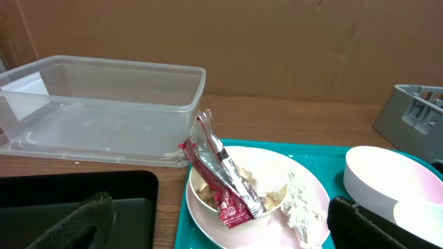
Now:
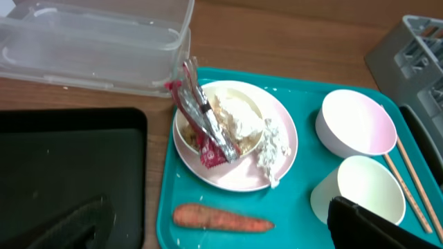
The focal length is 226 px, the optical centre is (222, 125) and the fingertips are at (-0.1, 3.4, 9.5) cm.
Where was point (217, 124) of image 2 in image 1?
[236, 172]
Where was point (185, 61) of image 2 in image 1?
[199, 115]
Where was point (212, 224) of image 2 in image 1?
out of view
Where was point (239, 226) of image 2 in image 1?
out of view
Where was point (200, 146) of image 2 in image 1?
[218, 202]
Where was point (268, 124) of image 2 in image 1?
[292, 178]
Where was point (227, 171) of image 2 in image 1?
[253, 240]
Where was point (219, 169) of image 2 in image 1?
[243, 237]
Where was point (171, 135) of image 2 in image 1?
[184, 201]
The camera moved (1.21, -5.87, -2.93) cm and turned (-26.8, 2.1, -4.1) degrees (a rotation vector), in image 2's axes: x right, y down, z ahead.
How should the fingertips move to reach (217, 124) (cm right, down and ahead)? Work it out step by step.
Match in image 1: (236, 172)
Lens distortion: small
With the camera's turn undone = (236, 172) rotated by (26.8, -2.1, 4.1) degrees = (228, 65)
Shift in y = 65 - 124 = -59 px
Pixels from centre = 65 - 125 = -60 px
Depth = (focal length * move down - pixels from centre * move ahead) / shift = (226 * (-5.87) - (-60) * (-2.93)) / (-59) = (-1326.62 - 175.8) / (-59) = -1502.42 / (-59) = 25.5 cm
Right of the camera = (x - centre x) * depth / focal length = (217 - 222) * 25.5 / 226 = -0.6 cm
Down from the camera = (y - centre y) * depth / focal length = (124 - 125) * 25.5 / 226 = -0.1 cm
Offset = (right, down, depth) - fingertips = (-0.6, -0.1, 25.5) - (-0.1, 3.4, 9.5) = (-0.5, -3.5, 16.0) cm
Would the fingertips close on that exact spot? no
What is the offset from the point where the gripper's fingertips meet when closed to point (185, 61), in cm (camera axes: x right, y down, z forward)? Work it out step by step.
Match in image 1: (199, 115)
Lens distortion: small
With the camera's turn undone = (199, 115) rotated by (26.8, -2.1, 4.1) degrees = (192, -5)
Shift in y = -5 - 61 = -66 px
Pixels from centre = -5 - 125 = -130 px
Depth = (focal length * move down - pixels from centre * move ahead) / shift = (226 * (-5.87) - (-130) * (-2.93)) / (-66) = (-1326.62 - 380.9) / (-66) = -1707.52 / (-66) = 25.9 cm
Right of the camera = (x - centre x) * depth / focal length = (185 - 222) * 25.9 / 226 = -4.2 cm
Down from the camera = (y - centre y) * depth / focal length = (61 - 125) * 25.9 / 226 = -7.3 cm
Offset = (right, down, depth) - fingertips = (-4.2, -7.3, 25.9) - (-0.1, 3.4, 9.5) = (-4.1, -10.7, 16.4) cm
Would the fingertips close on that exact spot? no
